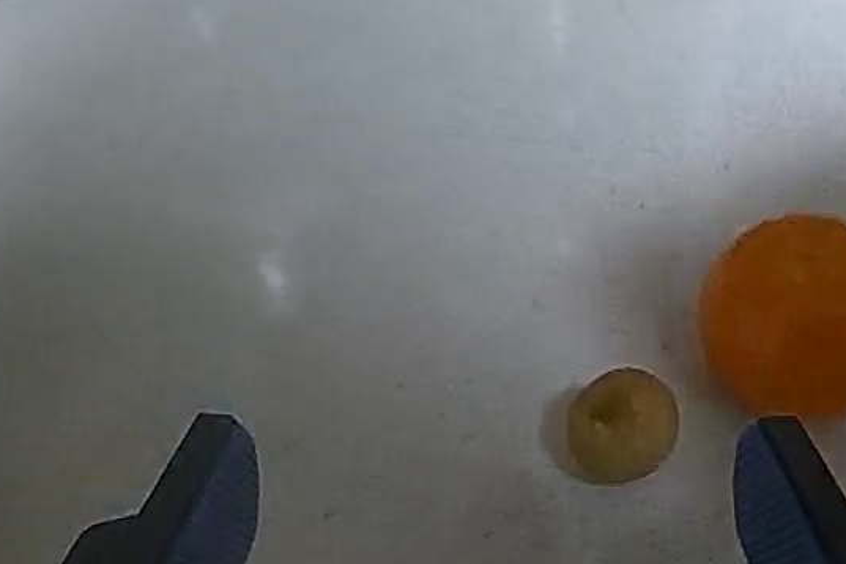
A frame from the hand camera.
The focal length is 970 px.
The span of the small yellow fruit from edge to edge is 0.9 inches.
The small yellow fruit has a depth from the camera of 7.4 inches.
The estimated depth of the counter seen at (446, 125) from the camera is 11.3 inches.
